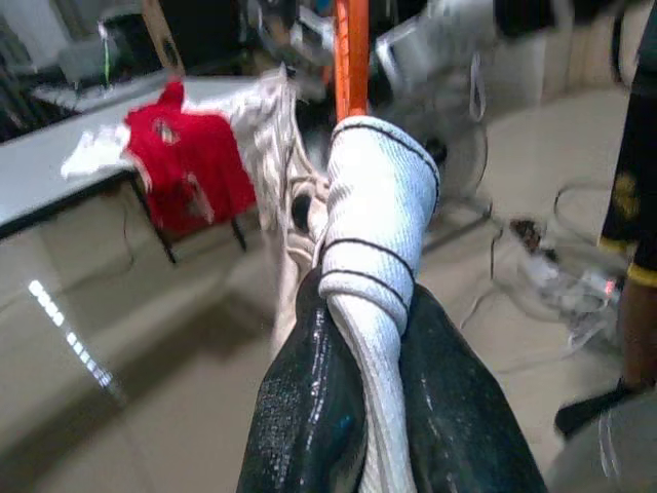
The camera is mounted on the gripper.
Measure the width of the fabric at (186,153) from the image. 20.2 cm
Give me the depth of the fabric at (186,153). 81.4 cm
